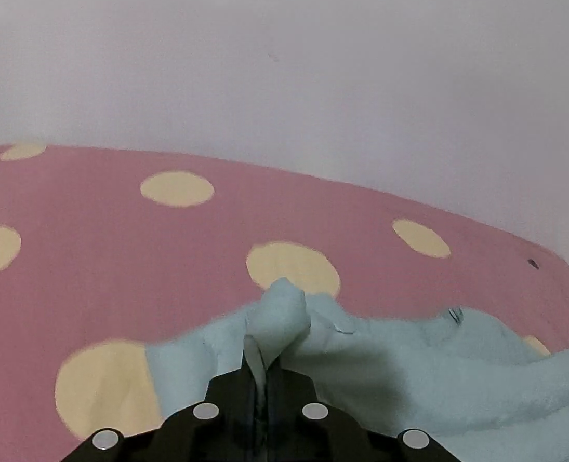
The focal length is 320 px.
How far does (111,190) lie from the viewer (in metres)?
0.412

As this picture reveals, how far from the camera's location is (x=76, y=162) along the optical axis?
466mm

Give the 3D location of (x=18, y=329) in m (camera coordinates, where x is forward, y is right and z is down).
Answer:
(0.199, -0.233, 0.079)

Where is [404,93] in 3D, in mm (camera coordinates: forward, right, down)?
(535, 224, -262)

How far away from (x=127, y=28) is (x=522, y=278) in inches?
34.59

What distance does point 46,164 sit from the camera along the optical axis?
44.4 centimetres

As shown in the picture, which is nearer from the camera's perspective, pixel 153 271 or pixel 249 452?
pixel 249 452

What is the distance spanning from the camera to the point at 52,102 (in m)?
0.485

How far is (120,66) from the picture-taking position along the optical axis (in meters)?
0.476

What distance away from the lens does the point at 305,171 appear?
24.01 inches

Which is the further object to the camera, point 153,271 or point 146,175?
point 146,175

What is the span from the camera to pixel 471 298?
0.404 m

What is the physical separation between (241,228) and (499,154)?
600 millimetres

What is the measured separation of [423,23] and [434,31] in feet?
0.080

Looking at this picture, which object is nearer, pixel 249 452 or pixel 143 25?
pixel 249 452

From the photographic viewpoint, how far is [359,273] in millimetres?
384

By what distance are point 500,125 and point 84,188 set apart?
795 millimetres

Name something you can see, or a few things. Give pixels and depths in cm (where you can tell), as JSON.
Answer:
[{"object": "pink spotted bed", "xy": [1, 329], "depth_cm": 19.2}, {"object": "light blue garment", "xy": [443, 381]}]
